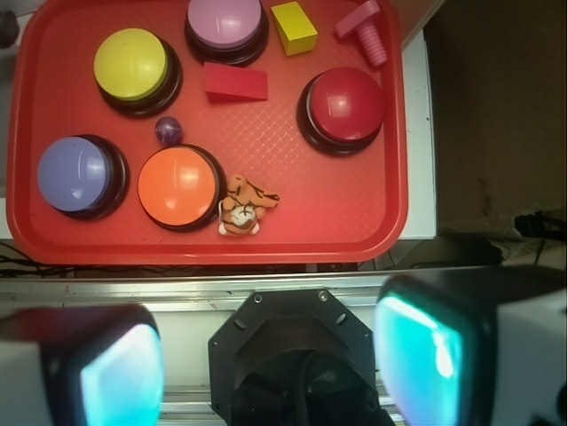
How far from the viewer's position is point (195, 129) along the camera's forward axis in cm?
29.6

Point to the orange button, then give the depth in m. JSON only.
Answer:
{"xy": [178, 184], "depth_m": 0.262}

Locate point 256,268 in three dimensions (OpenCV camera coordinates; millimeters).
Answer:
(-13, 51, 294)

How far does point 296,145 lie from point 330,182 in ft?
0.17

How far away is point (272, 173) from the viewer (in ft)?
0.98

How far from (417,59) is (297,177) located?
19.2 centimetres

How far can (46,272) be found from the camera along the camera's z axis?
29.3cm

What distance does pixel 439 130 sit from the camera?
1.013 feet

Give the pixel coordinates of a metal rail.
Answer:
[267, 287]

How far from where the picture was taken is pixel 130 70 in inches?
10.31

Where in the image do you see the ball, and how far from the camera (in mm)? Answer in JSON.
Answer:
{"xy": [169, 130], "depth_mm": 274}

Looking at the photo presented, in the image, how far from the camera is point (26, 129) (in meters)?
0.29

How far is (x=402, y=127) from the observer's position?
0.29 metres

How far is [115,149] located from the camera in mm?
284

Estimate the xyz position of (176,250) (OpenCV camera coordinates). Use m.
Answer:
(-0.091, 0.033, 0.284)

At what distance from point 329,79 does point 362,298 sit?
8.31 inches

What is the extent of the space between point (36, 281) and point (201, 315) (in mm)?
174

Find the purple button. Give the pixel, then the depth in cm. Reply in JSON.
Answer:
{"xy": [74, 173], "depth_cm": 25.7}
